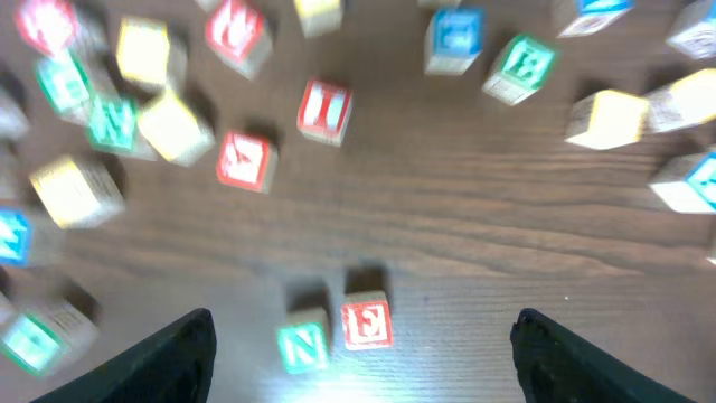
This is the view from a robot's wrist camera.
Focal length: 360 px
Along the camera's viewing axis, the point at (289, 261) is 26.5 cm out.
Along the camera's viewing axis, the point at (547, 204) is 26.5 cm out.
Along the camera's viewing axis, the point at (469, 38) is 23.5 cm out.
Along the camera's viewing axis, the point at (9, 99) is 26.1 cm out.
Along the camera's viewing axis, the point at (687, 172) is 24.2 cm out.
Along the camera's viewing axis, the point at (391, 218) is 26.4 cm out.
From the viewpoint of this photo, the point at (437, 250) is 26.4 cm away.
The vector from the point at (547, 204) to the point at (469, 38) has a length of 13.0 cm.
